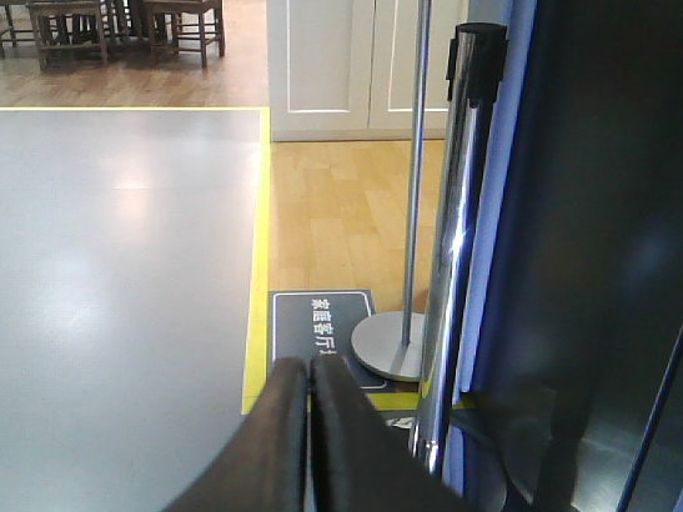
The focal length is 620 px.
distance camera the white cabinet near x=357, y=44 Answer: That's 282 cm.
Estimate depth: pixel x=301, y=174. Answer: 264 cm from the camera.
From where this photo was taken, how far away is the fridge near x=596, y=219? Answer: 86 cm, roughly.
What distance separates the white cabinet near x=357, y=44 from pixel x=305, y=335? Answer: About 167 cm.
